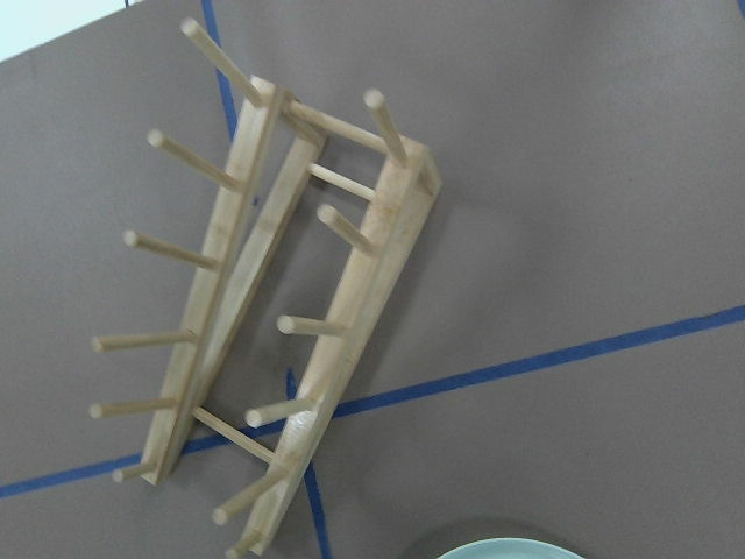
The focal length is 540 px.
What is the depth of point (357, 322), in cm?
35.3
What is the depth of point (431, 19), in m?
0.430
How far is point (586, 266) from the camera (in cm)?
38.3
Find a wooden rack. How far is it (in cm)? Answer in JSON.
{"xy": [215, 273], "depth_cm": 38.1}
